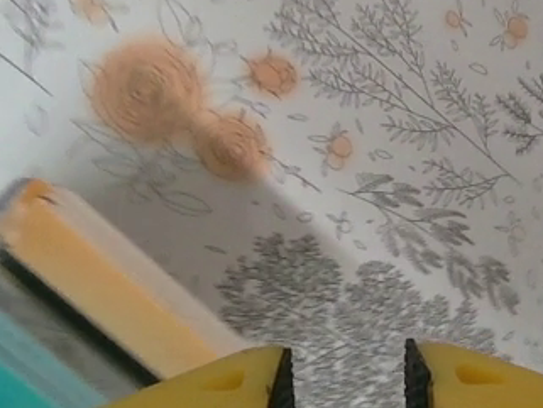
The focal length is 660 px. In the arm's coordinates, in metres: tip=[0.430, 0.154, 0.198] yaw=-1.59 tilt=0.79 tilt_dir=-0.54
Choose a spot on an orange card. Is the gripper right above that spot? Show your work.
Orange card: at (95, 268)
Going straight down, the gripper lands at: (181, 327)
Gap right in the picture ≈ -0.023 m
Gap up in the picture ≈ 0.017 m
Picture right, in the arm's axes = (cos(yaw), sin(yaw)) = (cos(-1.59), sin(-1.59)) = (-0.019, -1.000)
Picture up, in the arm's axes = (-sin(yaw), cos(yaw)) = (1.000, -0.019)
Move = gap right · picture right + gap up · picture up = -0.023 · (-0.019, -1.000) + 0.017 · (1.000, -0.019) = (0.017, 0.023) m
Target = tip + move = (0.430, 0.154) + (0.017, 0.023) = (0.447, 0.177) m
Length of the move = √(0.017² + 0.023²) = 0.029 m
Lined up (within 0.02 m)? 0.029 ≥ 0.02, so no
